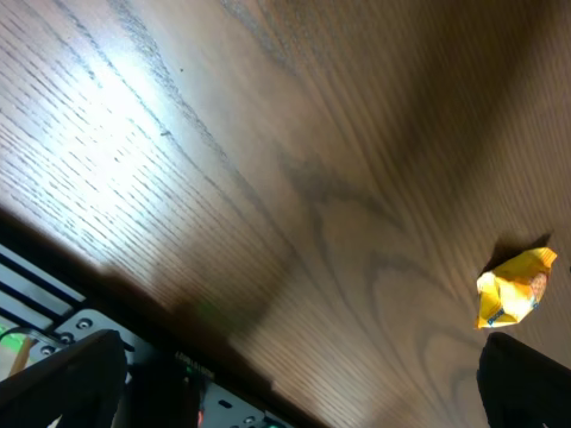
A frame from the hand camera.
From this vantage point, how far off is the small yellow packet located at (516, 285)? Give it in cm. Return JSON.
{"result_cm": 31.7}
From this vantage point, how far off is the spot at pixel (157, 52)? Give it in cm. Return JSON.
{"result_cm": 21.3}
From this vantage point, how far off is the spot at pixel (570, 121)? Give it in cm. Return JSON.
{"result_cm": 27.1}
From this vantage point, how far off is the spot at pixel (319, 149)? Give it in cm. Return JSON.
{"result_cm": 25.7}
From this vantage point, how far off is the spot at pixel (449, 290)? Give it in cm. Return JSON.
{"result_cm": 34.8}
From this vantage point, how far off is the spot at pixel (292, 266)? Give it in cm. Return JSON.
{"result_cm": 30.6}
